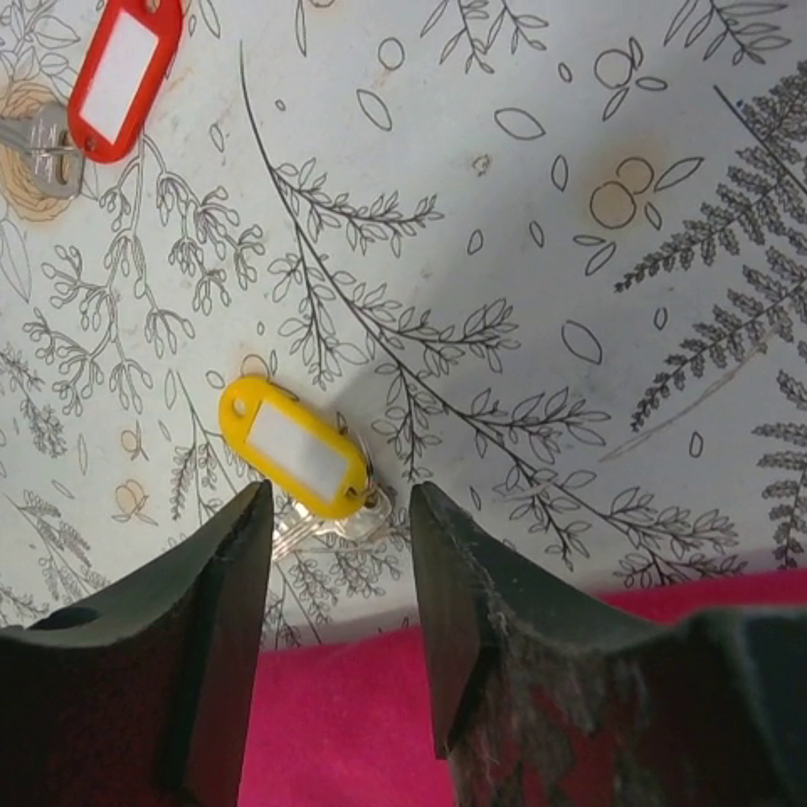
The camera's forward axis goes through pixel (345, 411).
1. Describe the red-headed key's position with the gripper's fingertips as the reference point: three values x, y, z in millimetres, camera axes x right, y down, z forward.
(-52, -111, 14)
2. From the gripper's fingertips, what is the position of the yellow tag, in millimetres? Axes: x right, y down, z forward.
(-19, -14, 22)
